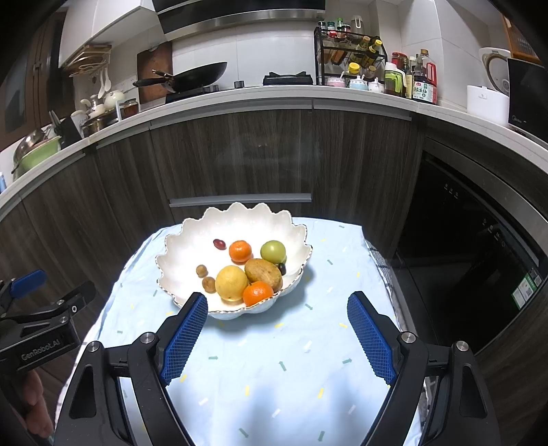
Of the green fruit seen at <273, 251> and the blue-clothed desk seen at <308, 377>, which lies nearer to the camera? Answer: blue-clothed desk
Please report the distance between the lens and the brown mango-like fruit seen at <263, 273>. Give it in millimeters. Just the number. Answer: 348
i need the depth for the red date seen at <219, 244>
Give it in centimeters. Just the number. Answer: 44.3
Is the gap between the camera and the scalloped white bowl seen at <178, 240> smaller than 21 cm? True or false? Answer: False.
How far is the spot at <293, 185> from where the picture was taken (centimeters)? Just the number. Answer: 74.0
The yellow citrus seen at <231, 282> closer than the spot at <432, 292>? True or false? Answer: True.
